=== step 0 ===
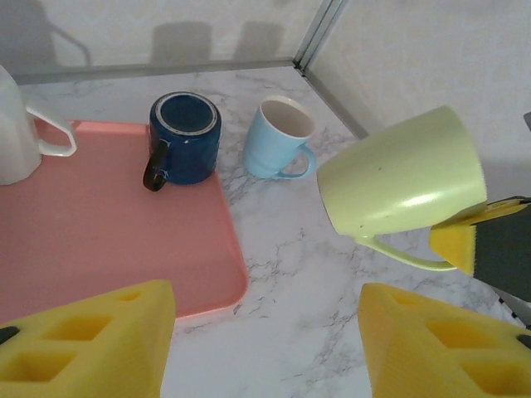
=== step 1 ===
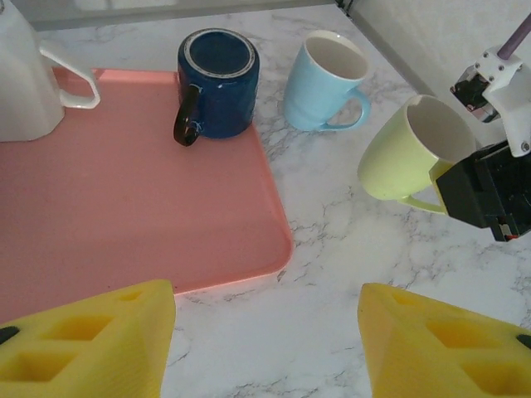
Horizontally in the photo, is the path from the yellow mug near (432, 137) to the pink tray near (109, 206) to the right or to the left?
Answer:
Left.
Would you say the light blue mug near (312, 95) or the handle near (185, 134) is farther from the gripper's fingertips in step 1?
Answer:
The light blue mug.
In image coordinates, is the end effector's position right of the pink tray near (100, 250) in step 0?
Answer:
Yes.
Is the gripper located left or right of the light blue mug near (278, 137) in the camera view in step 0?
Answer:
Left.
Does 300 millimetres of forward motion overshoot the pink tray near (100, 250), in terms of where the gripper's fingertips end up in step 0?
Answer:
Yes.
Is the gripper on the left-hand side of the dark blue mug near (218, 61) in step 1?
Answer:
No.
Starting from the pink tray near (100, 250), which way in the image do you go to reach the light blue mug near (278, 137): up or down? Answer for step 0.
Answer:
Up.
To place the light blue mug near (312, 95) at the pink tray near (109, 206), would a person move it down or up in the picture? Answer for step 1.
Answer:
Down.
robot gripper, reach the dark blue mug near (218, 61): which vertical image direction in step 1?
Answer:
Up.
